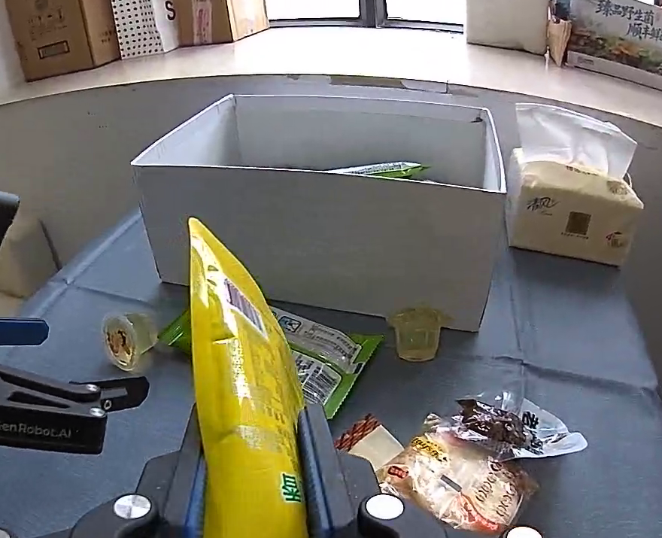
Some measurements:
The yellow snack bag at (247, 382) appears at a camera distance of 0.10 m.
The range from the camera to the tissue pack at (575, 217) is 0.41 m.
The picture puts the surface at (82, 153) at a depth of 0.69 m.
Straight-line distance, the tissue pack at (575, 217) to the surface at (524, 396): 0.20 m.
